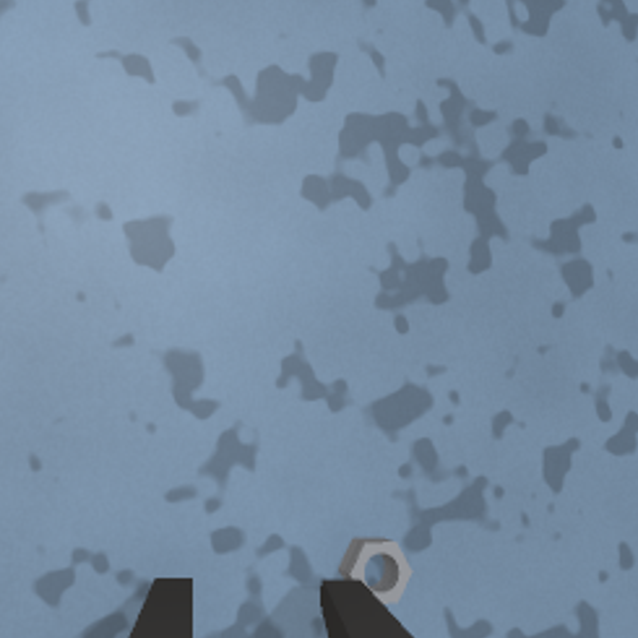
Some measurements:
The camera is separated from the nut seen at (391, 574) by 156 mm.
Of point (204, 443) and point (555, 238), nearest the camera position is point (204, 443).
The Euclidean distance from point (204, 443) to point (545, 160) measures 86 mm.
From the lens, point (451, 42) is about 173 mm away.
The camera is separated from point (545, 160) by 179 mm.
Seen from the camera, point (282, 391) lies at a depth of 154 mm.
